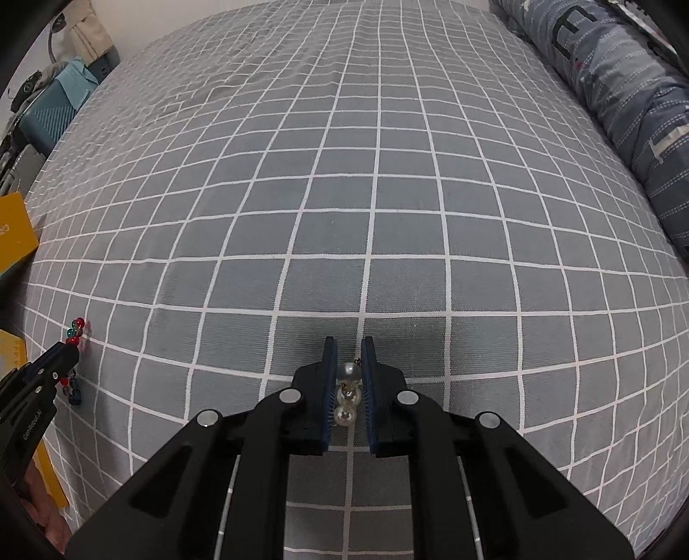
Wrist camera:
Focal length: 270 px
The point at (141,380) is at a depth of 5.0 inches.
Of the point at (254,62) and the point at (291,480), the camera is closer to the point at (291,480).
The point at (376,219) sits 6.7 inches from the camera.
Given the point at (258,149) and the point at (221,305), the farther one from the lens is the point at (258,149).
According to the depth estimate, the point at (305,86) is 10.4 inches from the camera.
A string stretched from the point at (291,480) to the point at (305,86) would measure 15.1 inches.
